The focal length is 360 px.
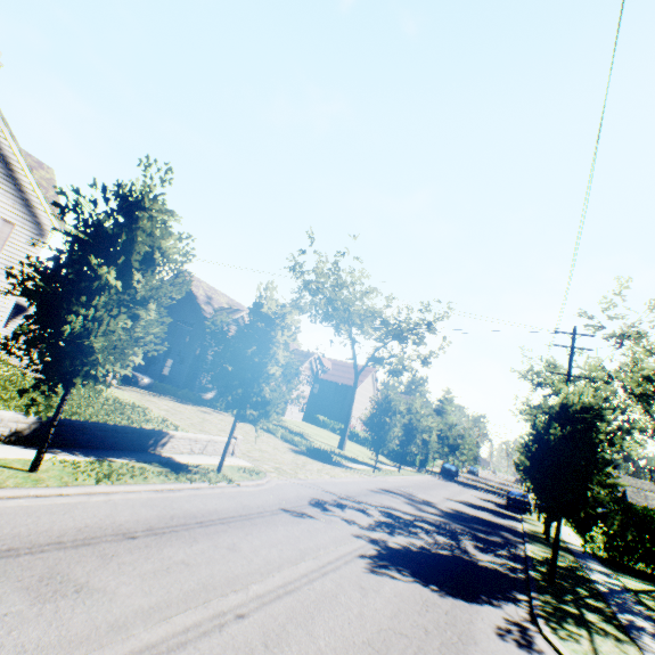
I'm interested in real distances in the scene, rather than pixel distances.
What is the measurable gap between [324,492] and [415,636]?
9.47m

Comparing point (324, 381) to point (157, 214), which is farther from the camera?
point (324, 381)

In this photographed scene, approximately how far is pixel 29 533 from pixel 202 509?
3929 mm

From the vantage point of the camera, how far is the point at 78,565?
5.27 metres

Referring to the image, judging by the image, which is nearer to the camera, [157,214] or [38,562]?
[38,562]

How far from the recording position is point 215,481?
11.5 m

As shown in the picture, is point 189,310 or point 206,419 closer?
point 206,419

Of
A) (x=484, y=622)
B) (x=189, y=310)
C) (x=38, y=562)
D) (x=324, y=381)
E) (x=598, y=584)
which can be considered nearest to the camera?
(x=38, y=562)

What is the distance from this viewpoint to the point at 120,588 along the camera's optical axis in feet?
16.5

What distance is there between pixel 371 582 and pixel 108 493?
6.21m

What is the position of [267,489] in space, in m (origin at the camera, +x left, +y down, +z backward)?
(2.18, 5.83, -13.07)

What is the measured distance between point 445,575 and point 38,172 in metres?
27.9

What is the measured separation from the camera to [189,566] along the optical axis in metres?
6.16

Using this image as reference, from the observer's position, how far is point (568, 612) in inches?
364

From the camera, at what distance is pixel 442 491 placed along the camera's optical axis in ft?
95.2

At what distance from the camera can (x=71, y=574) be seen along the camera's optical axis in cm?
502

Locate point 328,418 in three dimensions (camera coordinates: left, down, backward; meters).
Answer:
(-0.14, 13.98, -55.59)

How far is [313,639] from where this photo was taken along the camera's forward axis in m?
5.17

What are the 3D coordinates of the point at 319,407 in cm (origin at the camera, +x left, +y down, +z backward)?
(128, 1253, -5689)

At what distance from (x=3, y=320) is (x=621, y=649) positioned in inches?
1000

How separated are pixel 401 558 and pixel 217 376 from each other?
7.72 m

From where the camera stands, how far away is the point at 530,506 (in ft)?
95.1

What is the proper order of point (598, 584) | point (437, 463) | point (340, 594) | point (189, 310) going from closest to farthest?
point (340, 594), point (598, 584), point (189, 310), point (437, 463)
